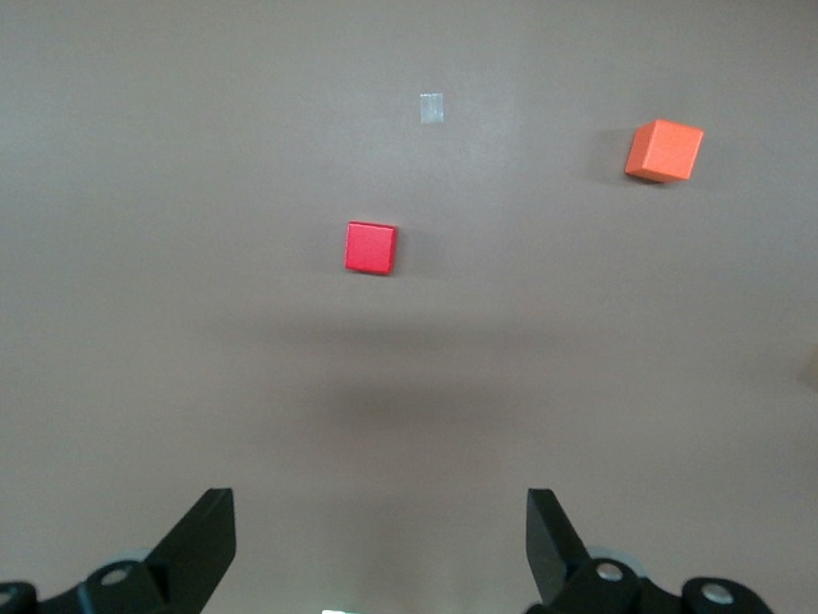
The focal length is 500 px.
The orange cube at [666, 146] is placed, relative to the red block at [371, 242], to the right in this shot.
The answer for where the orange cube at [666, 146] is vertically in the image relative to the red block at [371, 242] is up.
